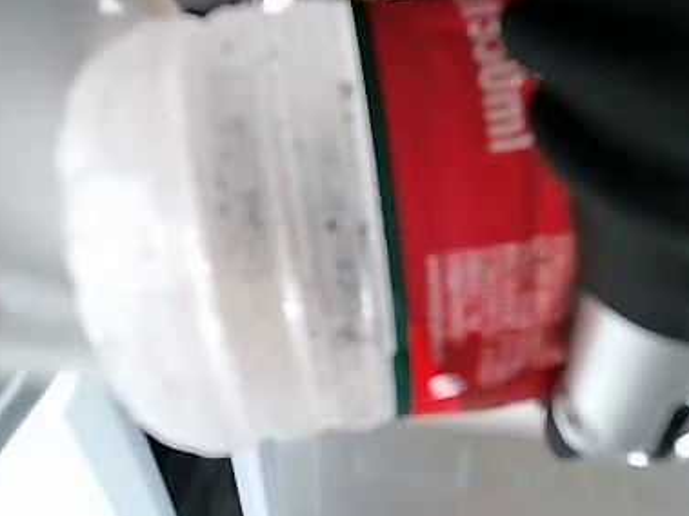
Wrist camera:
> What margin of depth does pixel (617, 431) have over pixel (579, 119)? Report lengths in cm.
2.8 centimetres
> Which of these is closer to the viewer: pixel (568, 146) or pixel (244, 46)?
Pixel (568, 146)
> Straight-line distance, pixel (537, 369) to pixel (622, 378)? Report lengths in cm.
1.7 centimetres
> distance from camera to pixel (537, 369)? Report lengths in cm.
9.5 centimetres
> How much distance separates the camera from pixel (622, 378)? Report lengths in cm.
8.1 centimetres
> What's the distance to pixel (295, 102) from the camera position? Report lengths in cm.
8.5 centimetres
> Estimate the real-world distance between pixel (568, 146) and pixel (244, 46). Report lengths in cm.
5.0 centimetres
